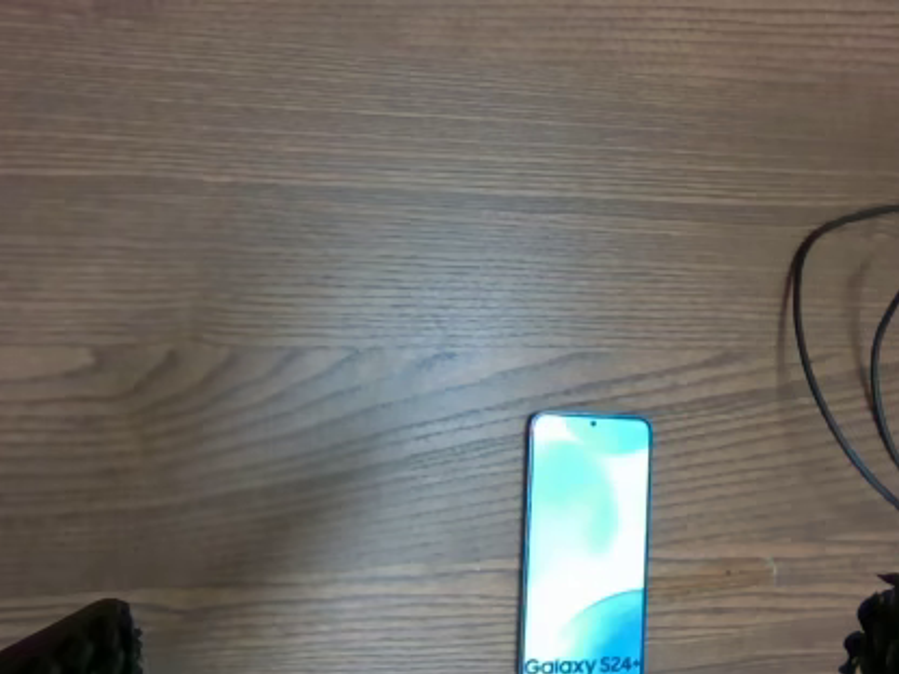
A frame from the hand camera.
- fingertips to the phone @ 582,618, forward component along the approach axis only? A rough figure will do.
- 9 in
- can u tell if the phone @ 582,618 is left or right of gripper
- right
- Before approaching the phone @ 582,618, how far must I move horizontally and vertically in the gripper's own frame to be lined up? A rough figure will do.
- 2 in right, 9 in down
